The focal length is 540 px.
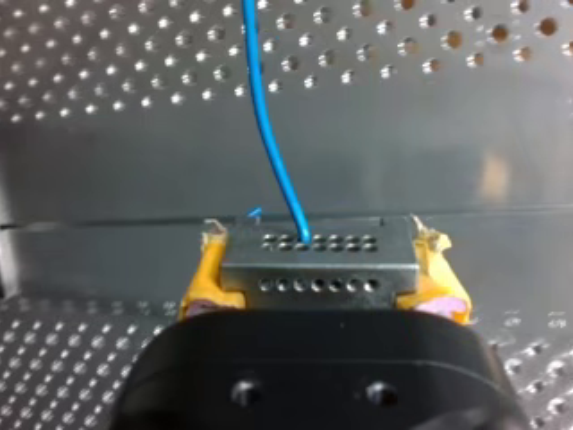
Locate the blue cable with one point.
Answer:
[265, 115]

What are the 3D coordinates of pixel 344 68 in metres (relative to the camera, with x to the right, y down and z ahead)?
(0.032, -0.079, 0.293)

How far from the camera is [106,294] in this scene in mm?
388

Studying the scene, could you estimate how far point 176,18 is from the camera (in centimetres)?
32.5

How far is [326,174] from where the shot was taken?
30.8cm

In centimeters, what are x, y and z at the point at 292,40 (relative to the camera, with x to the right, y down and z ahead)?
(0.4, -9.6, 30.1)

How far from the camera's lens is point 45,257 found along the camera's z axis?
1.325 ft

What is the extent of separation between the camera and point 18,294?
1.386 feet

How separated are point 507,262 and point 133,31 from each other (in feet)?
0.84

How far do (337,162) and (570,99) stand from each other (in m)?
0.12

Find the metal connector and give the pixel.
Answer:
(316, 264)

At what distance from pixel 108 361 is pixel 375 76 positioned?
27.5 cm

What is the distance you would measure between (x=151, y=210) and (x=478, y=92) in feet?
0.70

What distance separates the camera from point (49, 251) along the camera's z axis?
402 millimetres

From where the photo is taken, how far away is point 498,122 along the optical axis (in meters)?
0.27

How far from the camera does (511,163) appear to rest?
26.8 centimetres

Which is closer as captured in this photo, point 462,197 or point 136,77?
point 462,197

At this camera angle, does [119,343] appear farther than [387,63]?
Yes
